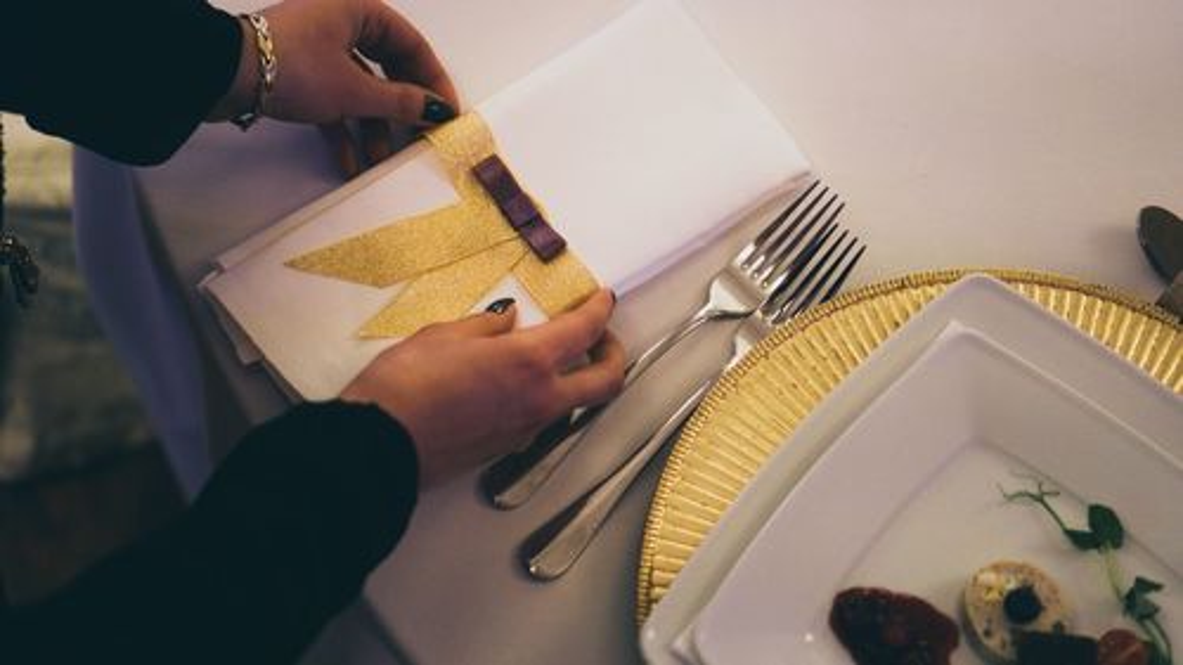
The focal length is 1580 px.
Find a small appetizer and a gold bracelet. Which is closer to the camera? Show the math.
Small appetizer: pixel (1011, 607), depth ~ 58.0 cm
Gold bracelet: pixel (263, 69), depth ~ 66.8 cm
Comparison: 58.0 < 66.8
Closer: small appetizer
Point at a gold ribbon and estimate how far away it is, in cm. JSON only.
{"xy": [450, 249], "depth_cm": 66.7}
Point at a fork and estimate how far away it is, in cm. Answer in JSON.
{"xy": [718, 308], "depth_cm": 67.2}
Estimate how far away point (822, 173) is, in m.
0.725
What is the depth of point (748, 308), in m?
0.672
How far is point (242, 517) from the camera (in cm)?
57.2
